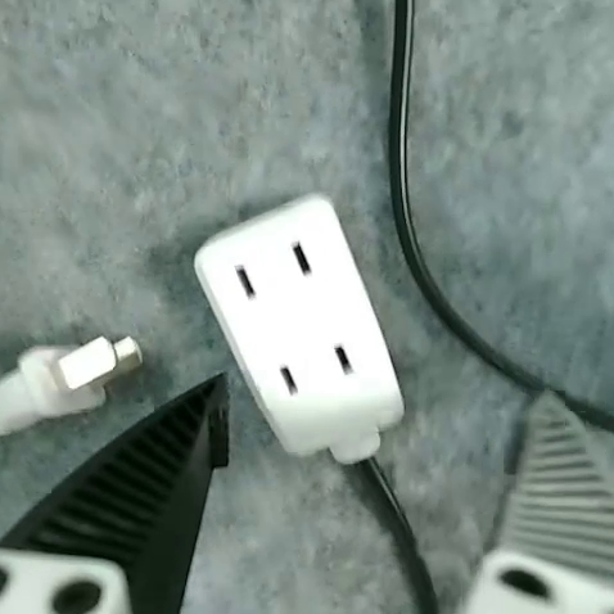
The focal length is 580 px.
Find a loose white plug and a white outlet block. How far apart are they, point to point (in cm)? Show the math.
Loose white plug: at (71, 373), depth ≈ 13.2 cm
White outlet block: at (302, 321), depth ≈ 11.7 cm
Offset in the image plane ≈ 5.3 cm
Depth offset = 13.2 − 11.7 = 1.5 cm
Straight-line distance = √(offset in the image plane² + depth offset²) = √(5.3² + 1.5²) = 5.5 cm
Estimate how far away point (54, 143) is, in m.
0.133
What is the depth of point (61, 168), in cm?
13.4
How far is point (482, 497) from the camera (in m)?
0.140
